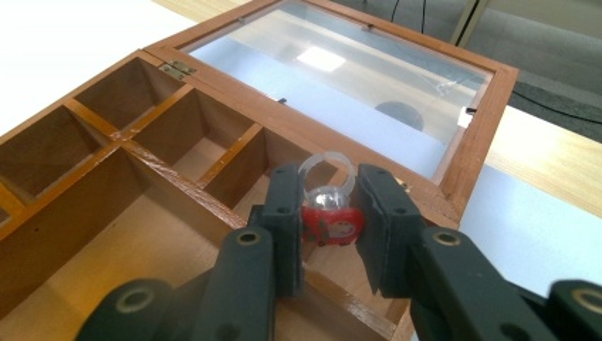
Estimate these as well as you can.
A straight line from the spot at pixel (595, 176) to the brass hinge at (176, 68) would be 13.9 in long.
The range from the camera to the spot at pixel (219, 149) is 9.7 in.
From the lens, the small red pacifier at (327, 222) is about 3.5 in away.
